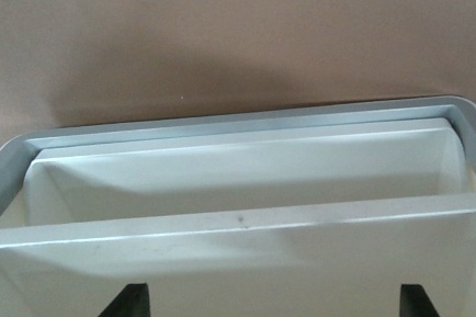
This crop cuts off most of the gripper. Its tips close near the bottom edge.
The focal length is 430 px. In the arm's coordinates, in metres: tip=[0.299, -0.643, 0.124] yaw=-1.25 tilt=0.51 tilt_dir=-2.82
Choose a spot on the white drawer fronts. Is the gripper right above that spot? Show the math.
White drawer fronts: pixel (245, 248)
Spot straight below the gripper: (275, 309)
Error right in the image ≈ -0.016 m
Error up in the image ≈ -0.008 m (measured in the arm's xy plane; from this camera angle, the point appears above the landing spot)
Image right, in the arm's axes = (cos(yaw), sin(yaw)) = (cos(-1.25), sin(-1.25)) = (0.315, -0.949)
Image up, in the arm's axes = (-sin(yaw), cos(yaw)) = (0.949, 0.315)
Move = error right × image right + error up × image up = -0.016 × (0.315, -0.949) + (-0.008) × (0.949, 0.315) = (-0.013, 0.013) m
New position = tip + move = (0.299, -0.643) + (-0.013, 0.013) = (0.286, -0.630) m
Length of the move = √((-0.013)² + 0.013²) = 0.018 m
Lined up (within 0.02 m)? 0.018 < 0.02, so yes
